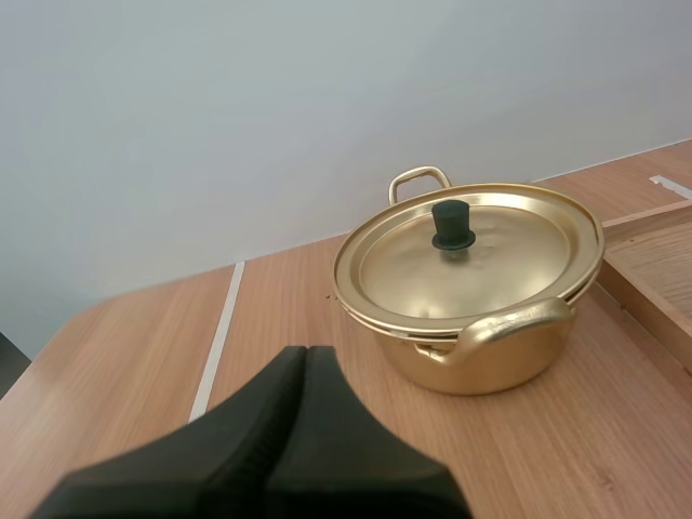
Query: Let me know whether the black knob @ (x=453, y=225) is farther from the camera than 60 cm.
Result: No
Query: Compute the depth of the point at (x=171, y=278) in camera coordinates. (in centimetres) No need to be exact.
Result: 51
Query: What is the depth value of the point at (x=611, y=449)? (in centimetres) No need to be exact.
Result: 21
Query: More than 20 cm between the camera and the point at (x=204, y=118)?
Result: Yes
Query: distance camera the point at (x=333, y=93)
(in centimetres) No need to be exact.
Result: 41
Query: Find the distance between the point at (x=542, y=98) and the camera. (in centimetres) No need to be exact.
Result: 43
